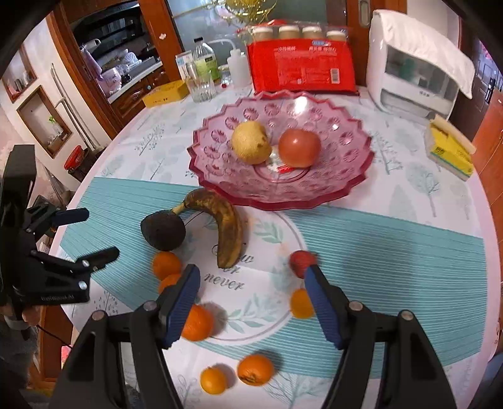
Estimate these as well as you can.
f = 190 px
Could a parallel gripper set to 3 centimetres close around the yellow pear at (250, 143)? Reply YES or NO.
NO.
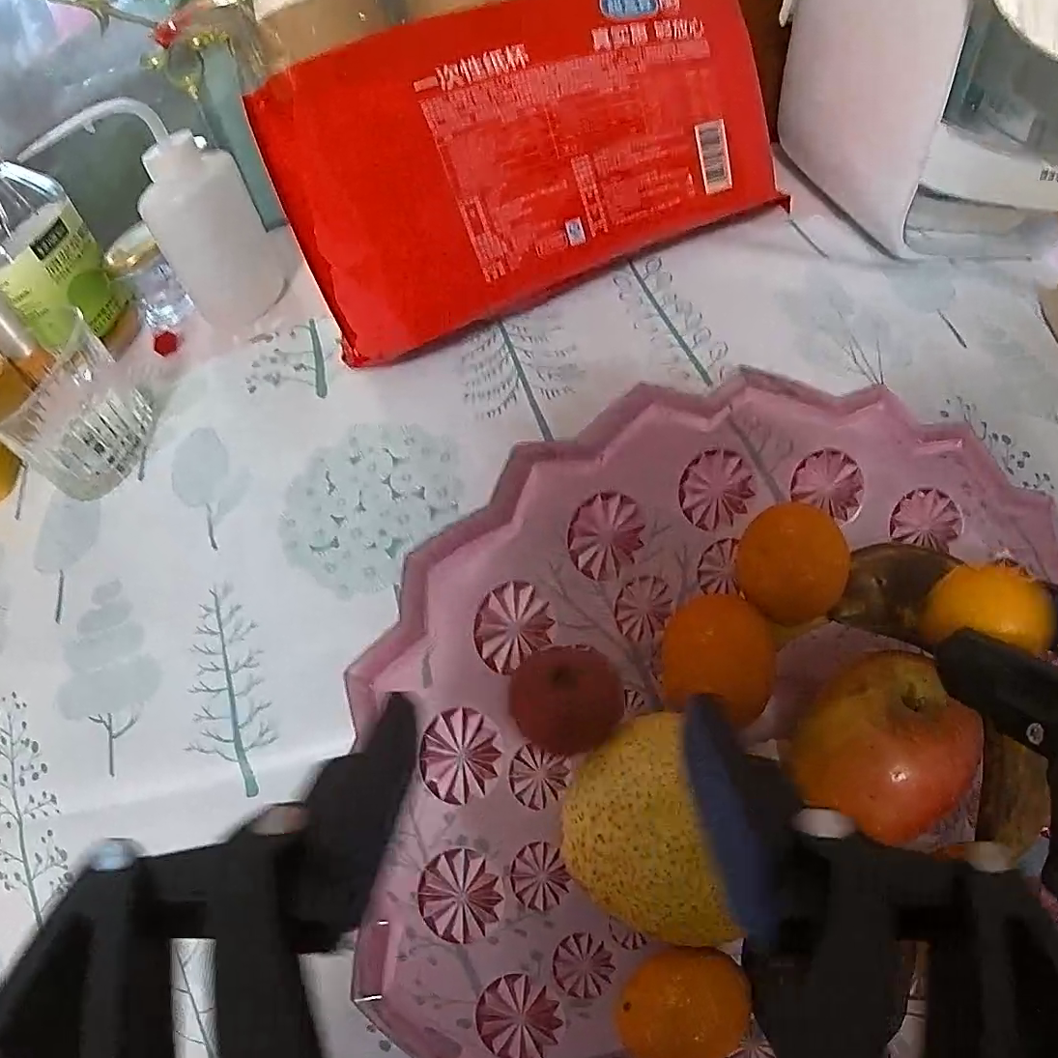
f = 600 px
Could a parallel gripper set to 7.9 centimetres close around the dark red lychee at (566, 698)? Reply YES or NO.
YES.
